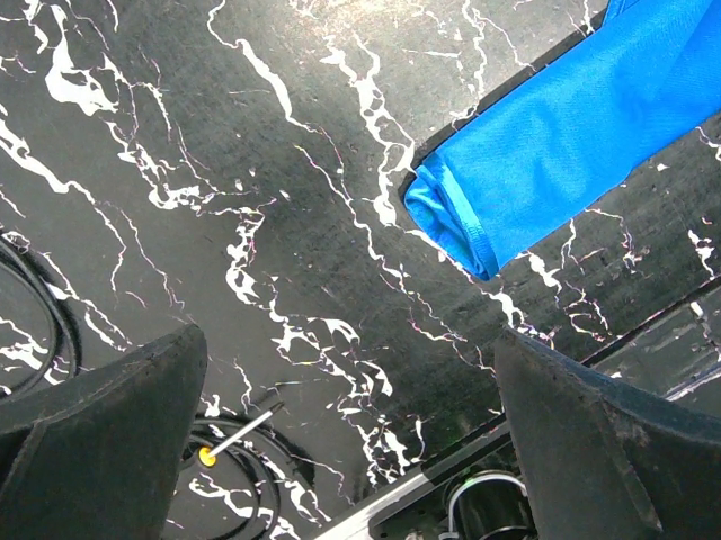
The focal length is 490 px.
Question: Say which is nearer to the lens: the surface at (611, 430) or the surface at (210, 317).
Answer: surface at (611, 430)

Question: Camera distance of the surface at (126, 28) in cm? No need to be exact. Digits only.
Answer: 27

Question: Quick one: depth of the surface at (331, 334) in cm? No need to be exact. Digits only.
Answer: 34

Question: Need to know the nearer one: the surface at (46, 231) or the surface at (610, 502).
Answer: surface at (610, 502)

